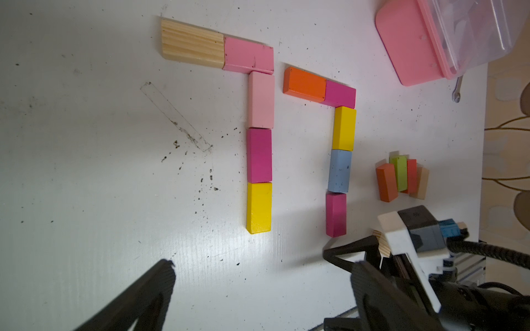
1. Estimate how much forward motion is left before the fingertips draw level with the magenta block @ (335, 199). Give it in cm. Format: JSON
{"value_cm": 16.4}
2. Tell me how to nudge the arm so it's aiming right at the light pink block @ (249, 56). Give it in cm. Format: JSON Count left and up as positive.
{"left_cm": 1.6, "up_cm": 9.6}
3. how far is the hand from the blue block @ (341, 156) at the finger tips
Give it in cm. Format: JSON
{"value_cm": 22.4}
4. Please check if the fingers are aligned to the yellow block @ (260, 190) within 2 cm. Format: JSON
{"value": false}
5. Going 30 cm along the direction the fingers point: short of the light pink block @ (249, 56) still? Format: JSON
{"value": false}
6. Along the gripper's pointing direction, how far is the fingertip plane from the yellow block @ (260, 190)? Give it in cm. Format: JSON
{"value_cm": 12.5}
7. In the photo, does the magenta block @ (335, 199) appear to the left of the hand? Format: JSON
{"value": false}
